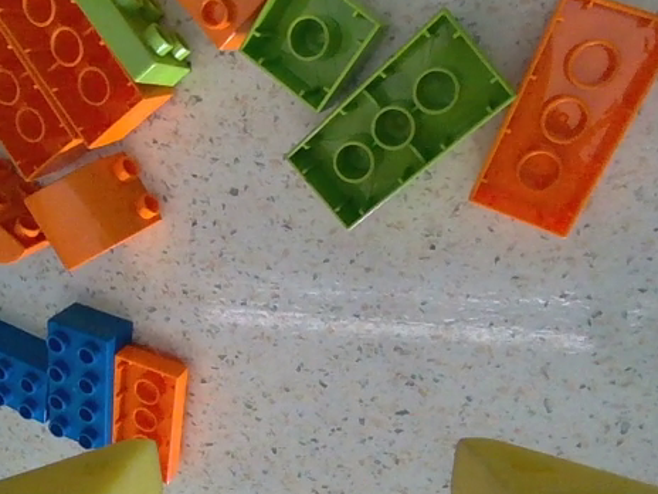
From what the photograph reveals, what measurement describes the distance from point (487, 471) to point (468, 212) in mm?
125

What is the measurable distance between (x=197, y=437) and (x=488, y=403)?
0.135 metres

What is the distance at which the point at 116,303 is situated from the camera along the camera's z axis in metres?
0.245

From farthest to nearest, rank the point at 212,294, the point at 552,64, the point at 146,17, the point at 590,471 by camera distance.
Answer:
the point at 212,294 → the point at 146,17 → the point at 552,64 → the point at 590,471

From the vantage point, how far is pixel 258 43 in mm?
171

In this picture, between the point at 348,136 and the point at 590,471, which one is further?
the point at 348,136

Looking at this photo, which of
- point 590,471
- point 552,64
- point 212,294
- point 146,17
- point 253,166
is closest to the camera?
point 590,471

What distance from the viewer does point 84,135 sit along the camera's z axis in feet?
0.634

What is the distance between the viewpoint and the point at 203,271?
0.746 ft

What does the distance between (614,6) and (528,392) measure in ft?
0.427

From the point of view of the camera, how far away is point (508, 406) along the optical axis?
0.694 feet

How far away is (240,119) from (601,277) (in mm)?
135

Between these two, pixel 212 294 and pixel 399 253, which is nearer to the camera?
pixel 399 253

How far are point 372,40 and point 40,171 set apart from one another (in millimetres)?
133

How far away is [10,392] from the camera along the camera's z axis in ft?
0.833

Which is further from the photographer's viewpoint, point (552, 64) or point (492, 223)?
point (492, 223)

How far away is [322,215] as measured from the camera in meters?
0.205

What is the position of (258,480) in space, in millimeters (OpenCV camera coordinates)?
(-33, 110, 258)

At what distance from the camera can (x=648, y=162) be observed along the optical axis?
173mm

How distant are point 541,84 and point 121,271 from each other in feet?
0.587

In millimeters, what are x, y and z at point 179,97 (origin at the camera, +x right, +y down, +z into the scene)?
(-56, -56, 205)

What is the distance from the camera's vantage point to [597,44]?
6.14 inches

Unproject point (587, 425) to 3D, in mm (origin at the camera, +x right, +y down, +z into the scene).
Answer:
(94, 65, 206)
